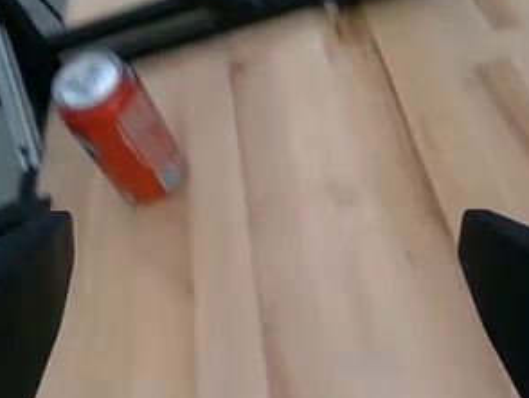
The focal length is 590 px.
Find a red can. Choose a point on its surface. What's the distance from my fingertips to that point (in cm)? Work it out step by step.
Where the fingertips would meet: pixel (273, 230), depth ≈ 10.9 cm
Red can: pixel (119, 126), depth ≈ 42.2 cm
Ahead = object depth − fingertip depth = 42.2 − 10.9 = 31.3 cm
Right of the fingertips ≈ -8.1 cm
Down from the fingertips ≈ -2.1 cm
Distance = √(ahead² + right² + down²) = √(31.3² + (-8.1)² + (-2.1)²) = 32.4 cm
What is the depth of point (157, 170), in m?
0.47
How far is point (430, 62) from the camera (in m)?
0.49
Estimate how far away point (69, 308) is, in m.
0.45
